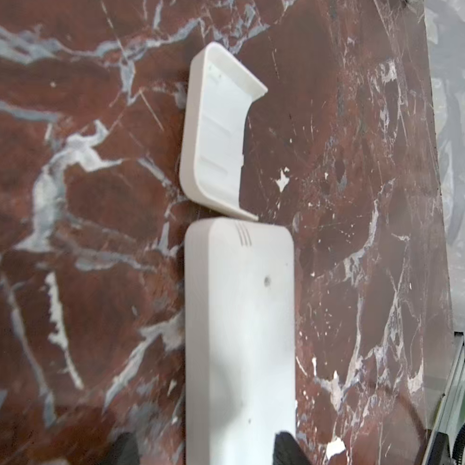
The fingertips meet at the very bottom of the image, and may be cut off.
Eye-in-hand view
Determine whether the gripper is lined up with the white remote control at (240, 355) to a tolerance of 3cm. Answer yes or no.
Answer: Yes.
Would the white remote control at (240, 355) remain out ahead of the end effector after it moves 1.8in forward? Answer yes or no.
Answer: No.
